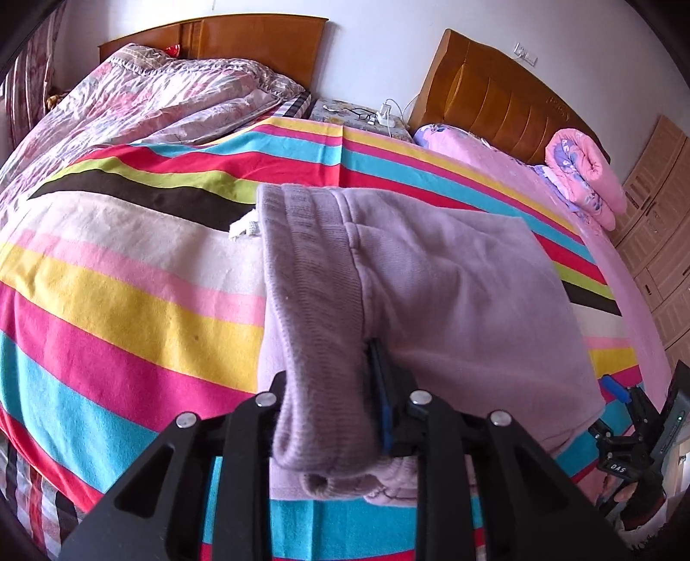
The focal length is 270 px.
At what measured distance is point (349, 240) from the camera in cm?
14.8

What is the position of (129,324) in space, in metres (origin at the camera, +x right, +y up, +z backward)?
(-0.147, -0.027, -0.136)

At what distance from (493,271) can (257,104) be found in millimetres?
1086

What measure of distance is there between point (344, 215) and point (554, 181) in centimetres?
167.5

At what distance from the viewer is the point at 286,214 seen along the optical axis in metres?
0.15

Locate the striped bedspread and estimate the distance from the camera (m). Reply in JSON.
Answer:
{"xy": [129, 302], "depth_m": 0.143}

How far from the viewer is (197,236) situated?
20.0cm

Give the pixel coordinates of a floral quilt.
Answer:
(143, 104)

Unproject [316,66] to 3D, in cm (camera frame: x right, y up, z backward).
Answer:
(-15.0, 119.1, -108.6)

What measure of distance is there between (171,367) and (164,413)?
0.103ft

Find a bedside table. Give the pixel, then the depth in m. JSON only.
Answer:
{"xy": [358, 115], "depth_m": 1.128}

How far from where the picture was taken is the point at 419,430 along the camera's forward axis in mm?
67

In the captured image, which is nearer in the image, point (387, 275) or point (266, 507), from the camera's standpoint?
point (266, 507)

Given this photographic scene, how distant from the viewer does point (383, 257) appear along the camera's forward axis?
0.15 m

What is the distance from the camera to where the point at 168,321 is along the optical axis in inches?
6.02

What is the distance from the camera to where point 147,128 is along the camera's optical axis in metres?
0.52

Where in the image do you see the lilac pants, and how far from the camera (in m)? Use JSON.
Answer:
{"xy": [453, 302], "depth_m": 0.153}

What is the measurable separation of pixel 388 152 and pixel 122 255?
399mm

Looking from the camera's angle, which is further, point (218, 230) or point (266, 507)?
point (218, 230)

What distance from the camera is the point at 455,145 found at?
3.137 ft

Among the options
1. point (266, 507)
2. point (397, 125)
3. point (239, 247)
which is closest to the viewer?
point (266, 507)
